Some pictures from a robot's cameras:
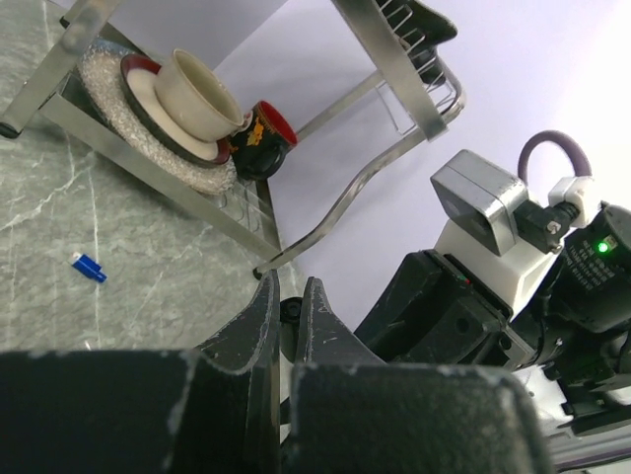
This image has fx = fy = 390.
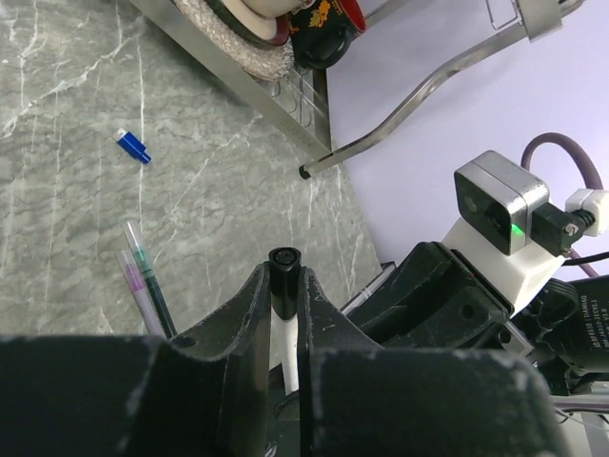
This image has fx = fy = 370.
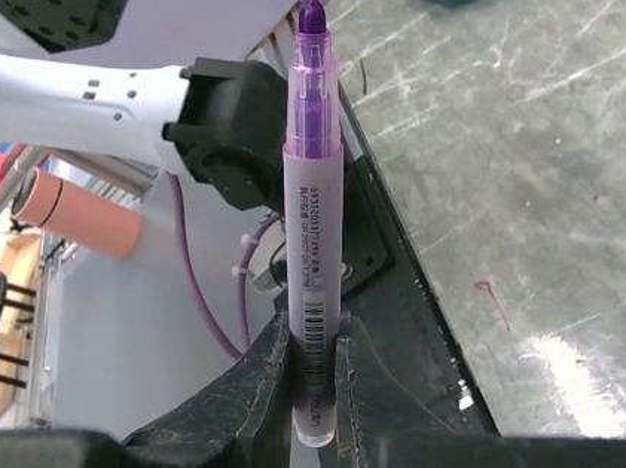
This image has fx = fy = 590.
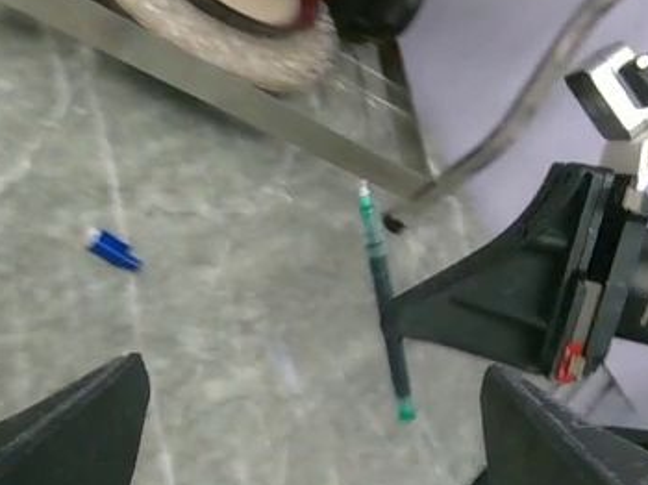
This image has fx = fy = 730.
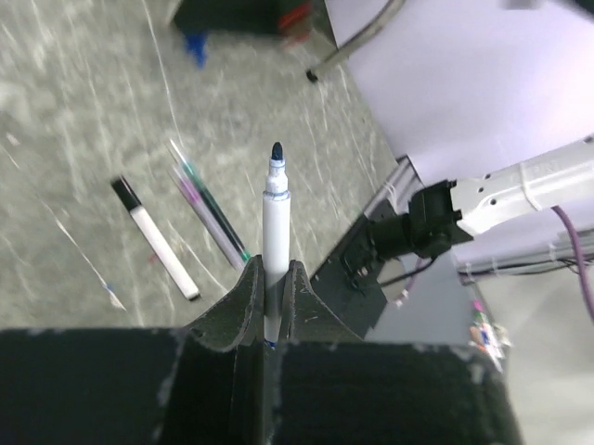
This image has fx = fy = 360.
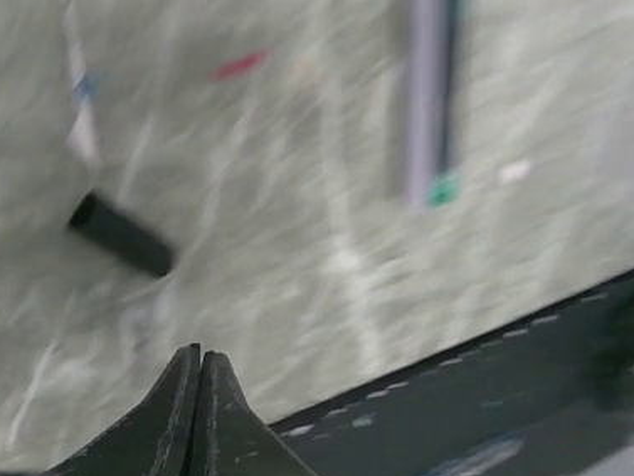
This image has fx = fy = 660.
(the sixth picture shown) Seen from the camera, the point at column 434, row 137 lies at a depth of 0.24 m.
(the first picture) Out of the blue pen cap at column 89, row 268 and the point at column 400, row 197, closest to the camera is the blue pen cap at column 89, row 268.
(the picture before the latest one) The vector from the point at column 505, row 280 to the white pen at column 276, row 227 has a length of 0.96 m.
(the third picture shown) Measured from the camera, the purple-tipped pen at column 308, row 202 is 0.11 m away.
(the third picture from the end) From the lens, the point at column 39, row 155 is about 0.47 m away.
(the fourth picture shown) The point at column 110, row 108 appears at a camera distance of 0.53 m.
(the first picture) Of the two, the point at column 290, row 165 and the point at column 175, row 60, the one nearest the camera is the point at column 175, row 60.
